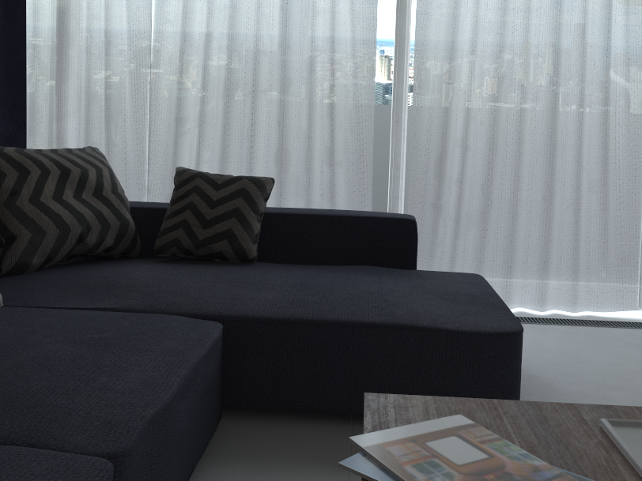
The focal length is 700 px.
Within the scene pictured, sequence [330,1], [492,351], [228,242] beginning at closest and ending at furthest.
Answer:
[492,351]
[228,242]
[330,1]

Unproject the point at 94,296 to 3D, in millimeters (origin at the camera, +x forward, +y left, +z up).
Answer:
(2155, 680, -165)

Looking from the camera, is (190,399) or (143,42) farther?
(143,42)

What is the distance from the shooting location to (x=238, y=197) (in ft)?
8.88

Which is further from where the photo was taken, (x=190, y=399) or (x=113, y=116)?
(x=113, y=116)

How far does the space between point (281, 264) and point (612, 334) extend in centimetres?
150

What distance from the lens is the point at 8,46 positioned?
133 inches

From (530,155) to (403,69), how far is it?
74 cm

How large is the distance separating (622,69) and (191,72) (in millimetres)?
2075

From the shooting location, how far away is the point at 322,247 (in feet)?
9.22

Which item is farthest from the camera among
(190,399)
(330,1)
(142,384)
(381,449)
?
(330,1)

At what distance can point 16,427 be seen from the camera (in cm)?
123

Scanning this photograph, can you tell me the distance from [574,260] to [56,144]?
2585 mm

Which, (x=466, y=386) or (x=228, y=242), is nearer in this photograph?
(x=466, y=386)

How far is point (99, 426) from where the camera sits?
1267mm

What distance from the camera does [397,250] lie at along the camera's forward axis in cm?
279

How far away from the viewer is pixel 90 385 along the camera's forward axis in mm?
1414

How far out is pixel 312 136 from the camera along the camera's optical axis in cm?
339

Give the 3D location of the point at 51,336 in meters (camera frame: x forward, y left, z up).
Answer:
(1.68, 0.62, -0.22)

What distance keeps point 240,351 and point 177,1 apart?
2.08m

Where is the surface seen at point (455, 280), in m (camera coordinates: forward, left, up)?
(2.55, -0.49, -0.14)

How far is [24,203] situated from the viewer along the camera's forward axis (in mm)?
2411

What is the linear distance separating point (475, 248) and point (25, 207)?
6.54 feet
